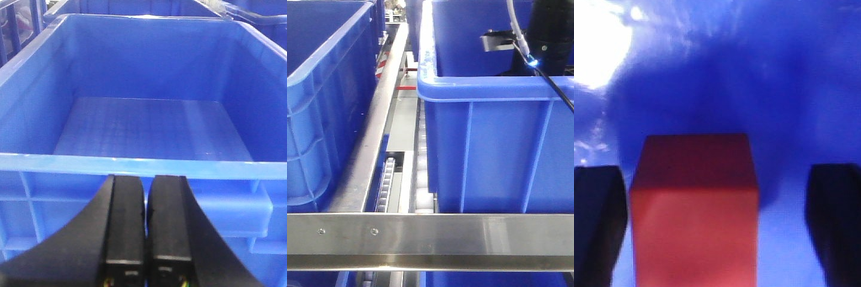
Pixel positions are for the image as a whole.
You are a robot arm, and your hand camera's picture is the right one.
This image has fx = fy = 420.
Question: What is the depth value of the red cube at (694, 223)?
Answer: 4.6 inches

Question: What's the left-right and up-down distance between where the gripper is pointing and the red cube at (694, 223)?
Answer: Left: 0.2 inches; down: 0.3 inches

